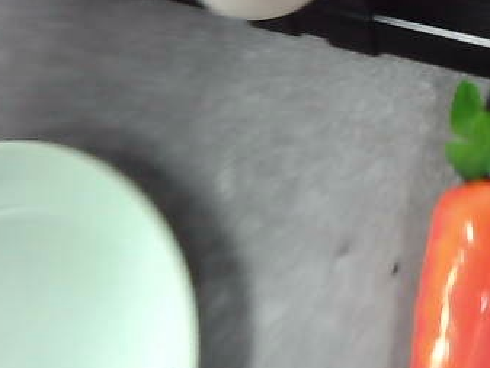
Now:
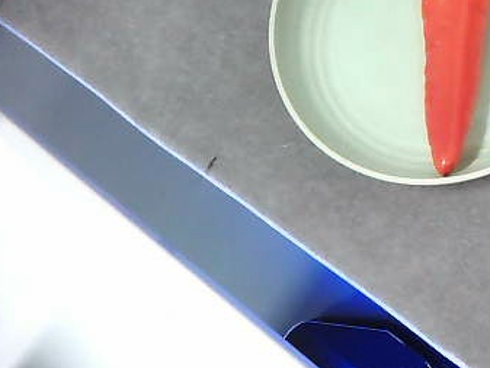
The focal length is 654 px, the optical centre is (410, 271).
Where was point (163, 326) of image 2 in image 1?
out of view
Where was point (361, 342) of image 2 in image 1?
out of view
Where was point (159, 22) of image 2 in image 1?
out of view
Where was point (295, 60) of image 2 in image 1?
out of view
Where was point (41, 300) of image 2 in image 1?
out of view
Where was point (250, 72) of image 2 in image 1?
out of view
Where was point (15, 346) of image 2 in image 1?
out of view
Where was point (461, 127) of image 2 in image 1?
out of view
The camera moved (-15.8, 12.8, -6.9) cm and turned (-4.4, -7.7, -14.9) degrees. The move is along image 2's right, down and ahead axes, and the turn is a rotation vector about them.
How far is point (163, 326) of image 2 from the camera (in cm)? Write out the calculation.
In image 1: out of view, so can't triangulate
Estimated depth: about 38.8 cm
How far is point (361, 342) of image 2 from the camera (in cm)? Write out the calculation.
In image 1: out of view, so can't triangulate
Estimated depth: about 101.0 cm
